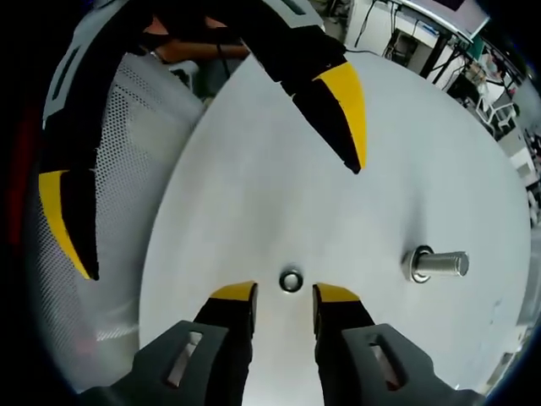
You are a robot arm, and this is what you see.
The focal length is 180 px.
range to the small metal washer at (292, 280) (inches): 5.3
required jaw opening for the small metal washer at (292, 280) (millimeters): 19
